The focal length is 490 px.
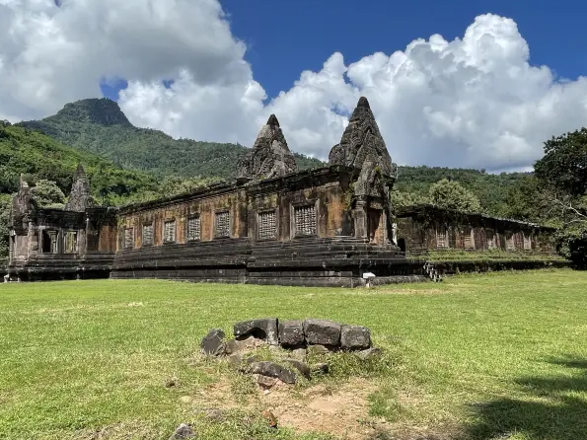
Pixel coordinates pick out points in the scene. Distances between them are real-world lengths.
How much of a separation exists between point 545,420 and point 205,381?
10.4ft

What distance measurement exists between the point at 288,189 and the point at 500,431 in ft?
59.2

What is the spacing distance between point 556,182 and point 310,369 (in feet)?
174

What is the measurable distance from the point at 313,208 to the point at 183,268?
970cm

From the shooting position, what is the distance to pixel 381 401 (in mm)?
4568

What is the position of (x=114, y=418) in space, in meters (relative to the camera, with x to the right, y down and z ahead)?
(-1.48, 1.64, 4.04)

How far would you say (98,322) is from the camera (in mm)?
9257

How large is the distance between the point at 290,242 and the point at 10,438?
17.5 m

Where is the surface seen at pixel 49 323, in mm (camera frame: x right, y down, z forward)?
(-4577, 1937, 9191)

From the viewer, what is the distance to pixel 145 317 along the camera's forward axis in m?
9.83

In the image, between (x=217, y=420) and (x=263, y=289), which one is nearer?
(x=217, y=420)

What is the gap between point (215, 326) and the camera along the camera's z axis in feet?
27.5

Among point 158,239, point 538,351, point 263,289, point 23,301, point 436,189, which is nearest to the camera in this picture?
point 538,351

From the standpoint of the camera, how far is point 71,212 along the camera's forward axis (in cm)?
3311

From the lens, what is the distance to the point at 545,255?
131ft

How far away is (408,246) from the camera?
27.9m

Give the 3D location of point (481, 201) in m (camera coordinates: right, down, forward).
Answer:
(29.76, -2.88, 77.54)

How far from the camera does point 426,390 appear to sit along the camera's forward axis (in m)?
4.92

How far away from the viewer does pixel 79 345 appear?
22.7 feet

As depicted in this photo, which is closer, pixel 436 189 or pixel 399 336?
pixel 399 336

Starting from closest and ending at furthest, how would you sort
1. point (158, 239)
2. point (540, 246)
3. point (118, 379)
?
point (118, 379) → point (158, 239) → point (540, 246)

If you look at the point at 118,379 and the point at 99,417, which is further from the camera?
the point at 118,379

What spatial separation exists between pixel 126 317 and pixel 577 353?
25.9ft
